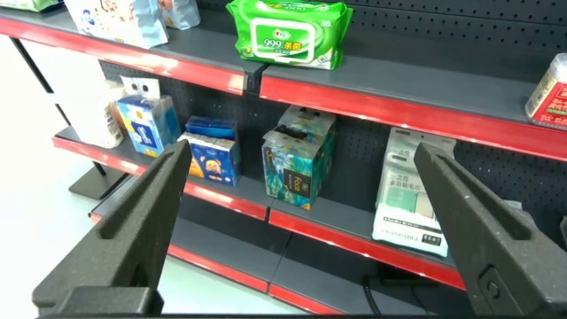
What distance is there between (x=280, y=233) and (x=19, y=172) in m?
1.368

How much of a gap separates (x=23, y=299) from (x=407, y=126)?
52.81 inches

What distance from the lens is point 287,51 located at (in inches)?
20.26

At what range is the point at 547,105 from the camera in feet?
1.324

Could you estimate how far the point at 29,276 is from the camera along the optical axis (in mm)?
1069

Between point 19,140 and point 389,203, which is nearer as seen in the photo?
point 389,203

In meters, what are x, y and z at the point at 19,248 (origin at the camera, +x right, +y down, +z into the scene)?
(-1.047, 0.336, 1.147)

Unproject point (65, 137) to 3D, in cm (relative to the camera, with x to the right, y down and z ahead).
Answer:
(-72.3, -8.4, 95.3)

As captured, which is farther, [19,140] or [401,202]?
[19,140]

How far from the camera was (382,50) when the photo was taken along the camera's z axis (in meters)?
0.597

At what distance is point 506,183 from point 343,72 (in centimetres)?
58.1

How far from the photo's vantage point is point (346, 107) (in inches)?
19.20

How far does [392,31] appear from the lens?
0.657 meters

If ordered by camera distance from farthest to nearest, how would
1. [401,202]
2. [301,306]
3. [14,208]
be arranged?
[14,208] > [301,306] > [401,202]

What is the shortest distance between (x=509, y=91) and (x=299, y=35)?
1.170ft

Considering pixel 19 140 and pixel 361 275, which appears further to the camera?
pixel 19 140

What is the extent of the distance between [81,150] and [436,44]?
1.047m

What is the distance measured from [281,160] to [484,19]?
50.7cm

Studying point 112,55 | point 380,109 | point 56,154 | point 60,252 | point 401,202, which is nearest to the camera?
point 380,109

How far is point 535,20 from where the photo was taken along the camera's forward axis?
0.563m

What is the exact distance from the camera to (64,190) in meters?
1.374

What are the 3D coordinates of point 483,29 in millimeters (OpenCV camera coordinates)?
(406, -274, 597)

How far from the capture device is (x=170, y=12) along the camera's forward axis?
0.643 m
